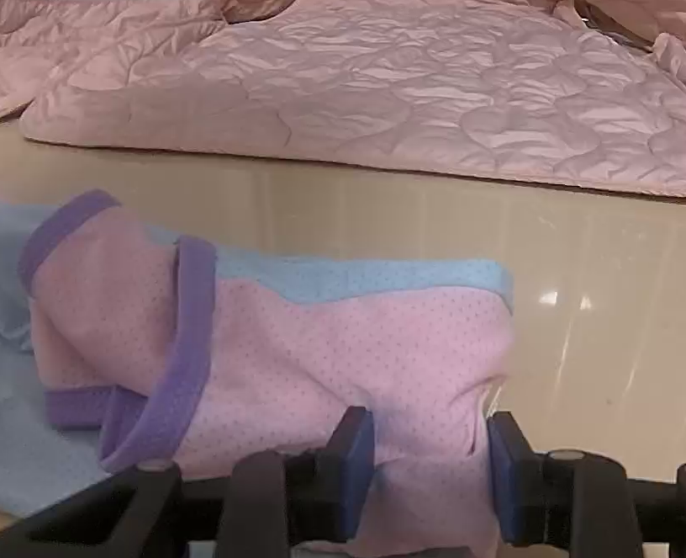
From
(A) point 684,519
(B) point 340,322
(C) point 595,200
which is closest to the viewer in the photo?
(A) point 684,519

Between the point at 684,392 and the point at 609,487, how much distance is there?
0.446 feet

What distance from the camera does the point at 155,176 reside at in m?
0.34

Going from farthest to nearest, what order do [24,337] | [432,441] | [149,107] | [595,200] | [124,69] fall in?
1. [124,69]
2. [149,107]
3. [595,200]
4. [24,337]
5. [432,441]

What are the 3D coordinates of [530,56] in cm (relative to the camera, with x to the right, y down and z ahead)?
(16.7, -20.4, 53.0)

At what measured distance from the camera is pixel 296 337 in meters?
0.15

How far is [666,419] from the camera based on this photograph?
0.18 m

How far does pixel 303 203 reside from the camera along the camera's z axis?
30.9 centimetres

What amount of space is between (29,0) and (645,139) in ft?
2.11

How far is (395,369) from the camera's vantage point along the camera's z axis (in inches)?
5.88

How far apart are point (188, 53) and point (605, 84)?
368 mm

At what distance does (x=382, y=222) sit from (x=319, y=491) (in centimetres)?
20.7

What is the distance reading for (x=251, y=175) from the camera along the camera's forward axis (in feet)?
1.11

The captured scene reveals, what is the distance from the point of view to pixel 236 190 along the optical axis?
323 mm

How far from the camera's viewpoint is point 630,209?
29.8cm

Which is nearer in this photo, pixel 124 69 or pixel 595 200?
pixel 595 200

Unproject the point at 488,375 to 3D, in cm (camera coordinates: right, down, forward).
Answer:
(3.5, 2.3, 14.7)

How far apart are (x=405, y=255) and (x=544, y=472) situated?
17.9 centimetres

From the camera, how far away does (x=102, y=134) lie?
38.6 centimetres

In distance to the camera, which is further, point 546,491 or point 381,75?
point 381,75

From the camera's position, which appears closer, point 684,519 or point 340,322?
point 684,519

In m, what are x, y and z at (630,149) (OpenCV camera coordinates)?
(0.172, -0.080, 0.347)

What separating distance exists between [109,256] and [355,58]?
1.322ft
